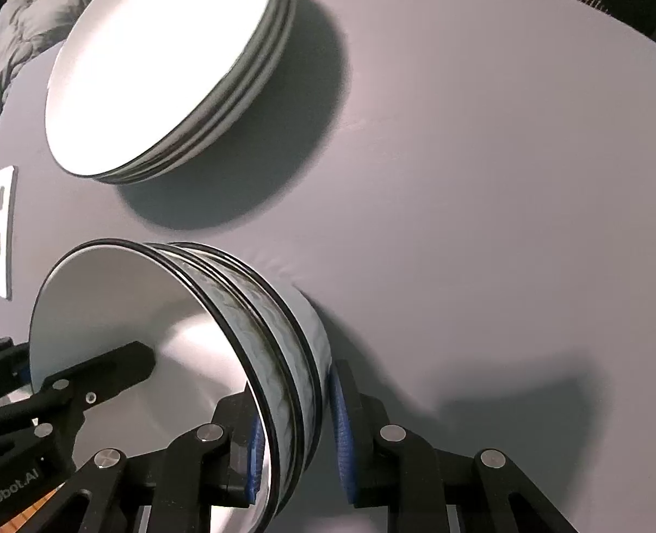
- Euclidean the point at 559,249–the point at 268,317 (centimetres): 12.0
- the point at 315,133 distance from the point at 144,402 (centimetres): 14.8
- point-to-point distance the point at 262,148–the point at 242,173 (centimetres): 1.5
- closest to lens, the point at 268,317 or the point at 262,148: point at 268,317
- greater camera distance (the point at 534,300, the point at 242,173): point at 242,173
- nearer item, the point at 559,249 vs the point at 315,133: point at 559,249
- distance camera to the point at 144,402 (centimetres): 13.3
